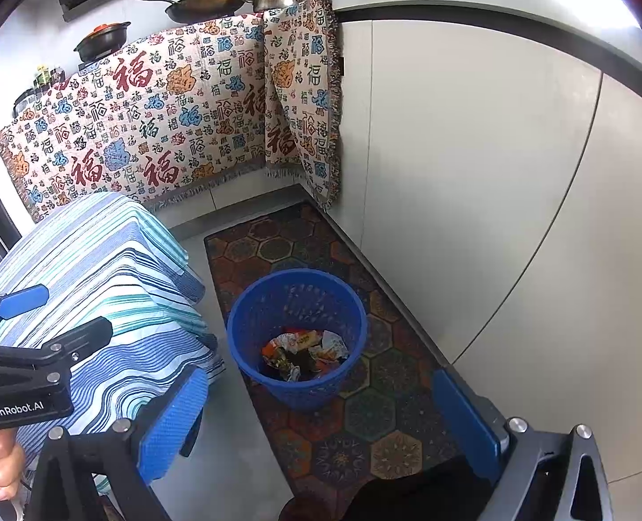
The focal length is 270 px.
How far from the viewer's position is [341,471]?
0.48 m

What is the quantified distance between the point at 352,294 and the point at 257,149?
2.193ft

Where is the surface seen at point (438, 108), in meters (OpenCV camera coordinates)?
(0.185, -0.247, 0.357)

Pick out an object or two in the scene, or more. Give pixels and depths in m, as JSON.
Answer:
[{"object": "hexagon mat", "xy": [368, 423], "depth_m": 0.562}]

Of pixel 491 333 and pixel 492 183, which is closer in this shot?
pixel 492 183

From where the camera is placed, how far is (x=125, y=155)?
0.66 metres

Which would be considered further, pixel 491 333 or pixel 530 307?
pixel 491 333

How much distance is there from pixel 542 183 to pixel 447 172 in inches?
6.79

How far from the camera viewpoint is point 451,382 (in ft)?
0.28

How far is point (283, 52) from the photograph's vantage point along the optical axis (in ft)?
2.02

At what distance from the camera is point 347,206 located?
2.591 feet

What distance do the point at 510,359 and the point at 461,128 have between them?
38.9 centimetres

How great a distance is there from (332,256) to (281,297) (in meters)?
0.38

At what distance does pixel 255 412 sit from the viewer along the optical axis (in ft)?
1.92

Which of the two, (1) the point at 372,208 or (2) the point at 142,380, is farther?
(1) the point at 372,208

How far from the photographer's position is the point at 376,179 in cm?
60.1

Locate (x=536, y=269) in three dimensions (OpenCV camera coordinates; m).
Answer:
(0.298, 0.004, 0.293)

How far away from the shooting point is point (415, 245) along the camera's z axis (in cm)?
55.9
